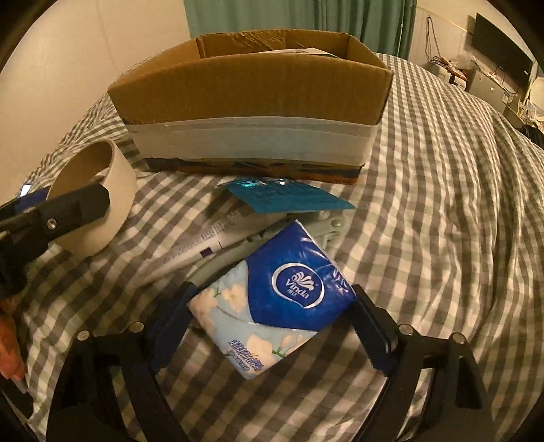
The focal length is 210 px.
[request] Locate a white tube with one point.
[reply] [211, 238]
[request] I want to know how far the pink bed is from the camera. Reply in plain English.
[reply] This image doesn't seem to have a pink bed in it.
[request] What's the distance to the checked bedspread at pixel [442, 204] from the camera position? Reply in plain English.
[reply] The z-distance from the camera to the checked bedspread at pixel [442, 204] is 0.149 m.
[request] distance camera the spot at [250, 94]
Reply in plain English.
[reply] In camera coordinates, the spot at [250, 94] has a depth of 0.108 m.
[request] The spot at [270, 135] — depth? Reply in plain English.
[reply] The camera sees the spot at [270, 135] at a depth of 0.135 m.
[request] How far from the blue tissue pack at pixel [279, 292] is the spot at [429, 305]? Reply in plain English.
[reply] The real-world distance between the spot at [429, 305] and the blue tissue pack at pixel [279, 292] is approximately 0.100 m.
